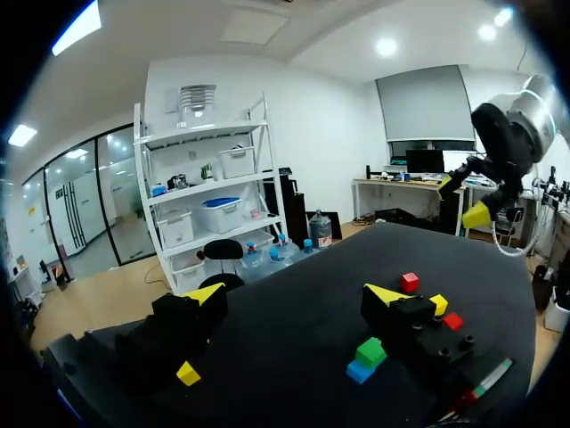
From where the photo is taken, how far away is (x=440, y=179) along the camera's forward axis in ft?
6.097

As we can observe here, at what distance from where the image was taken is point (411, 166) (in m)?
2.072

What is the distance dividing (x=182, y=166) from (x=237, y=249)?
107.5 centimetres

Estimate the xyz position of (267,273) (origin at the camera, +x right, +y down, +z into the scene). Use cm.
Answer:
(-17.7, 37.9, 124.2)

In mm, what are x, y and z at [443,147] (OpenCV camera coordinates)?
(2284, -1069, 2013)

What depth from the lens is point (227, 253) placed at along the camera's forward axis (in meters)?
1.205

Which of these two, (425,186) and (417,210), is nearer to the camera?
(425,186)

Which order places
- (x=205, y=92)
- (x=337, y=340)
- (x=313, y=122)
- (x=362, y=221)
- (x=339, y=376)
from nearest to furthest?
(x=339, y=376), (x=337, y=340), (x=205, y=92), (x=313, y=122), (x=362, y=221)

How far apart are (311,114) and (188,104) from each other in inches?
60.19

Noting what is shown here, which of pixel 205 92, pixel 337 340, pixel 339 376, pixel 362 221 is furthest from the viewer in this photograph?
pixel 362 221

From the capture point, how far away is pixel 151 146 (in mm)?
1221

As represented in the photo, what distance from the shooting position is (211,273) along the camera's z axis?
4.614ft

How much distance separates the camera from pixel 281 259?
1309mm

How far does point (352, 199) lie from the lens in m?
2.775

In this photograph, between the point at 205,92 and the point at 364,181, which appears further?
the point at 364,181

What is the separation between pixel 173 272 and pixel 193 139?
121.0 cm

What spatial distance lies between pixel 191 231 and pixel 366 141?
2.725 meters

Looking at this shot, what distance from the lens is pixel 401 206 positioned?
2.695 metres

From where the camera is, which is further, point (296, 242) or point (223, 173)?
point (296, 242)

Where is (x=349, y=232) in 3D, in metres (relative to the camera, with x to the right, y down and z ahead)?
(0.784, 0.199, 2.542)

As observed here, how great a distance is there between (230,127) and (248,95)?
64.6 cm

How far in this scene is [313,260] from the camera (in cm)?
54.5

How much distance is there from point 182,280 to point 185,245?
0.320 m
